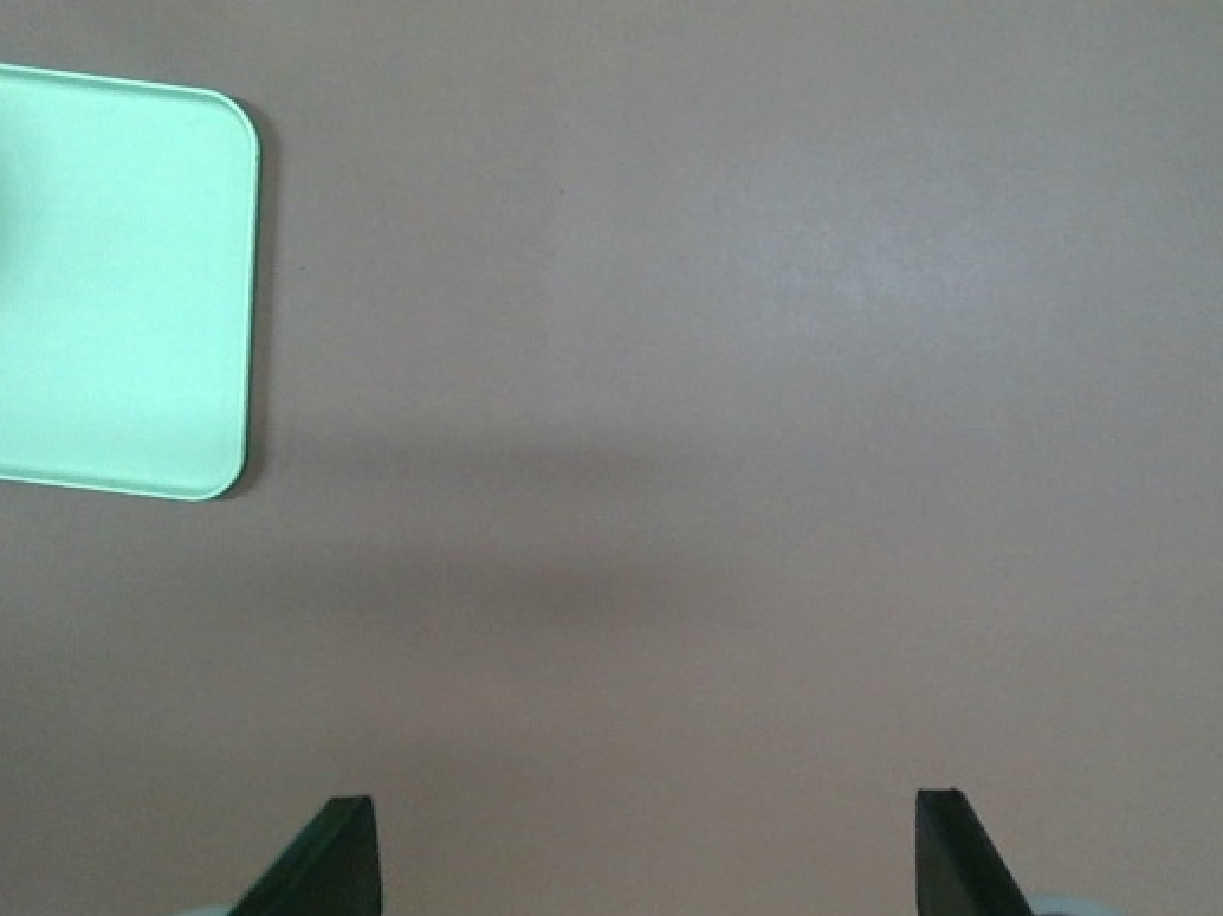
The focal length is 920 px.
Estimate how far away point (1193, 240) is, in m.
0.60
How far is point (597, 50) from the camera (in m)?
0.58
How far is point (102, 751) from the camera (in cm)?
64.5
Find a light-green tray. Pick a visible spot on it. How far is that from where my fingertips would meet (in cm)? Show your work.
Where the fingertips would meet: pixel (648, 806), depth ≈ 16.4 cm
Light-green tray: pixel (100, 195), depth ≈ 59.0 cm
Ahead = object depth - fingertip depth = 59.0 - 16.4 = 42.6 cm
Right of the fingertips ≈ -38.5 cm
Down from the fingertips ≈ -24.0 cm
Distance = sqrt(ahead^2 + right^2 + down^2) = sqrt(42.6^2 + (-38.5)^2 + (-24.0)^2) = 62.2 cm
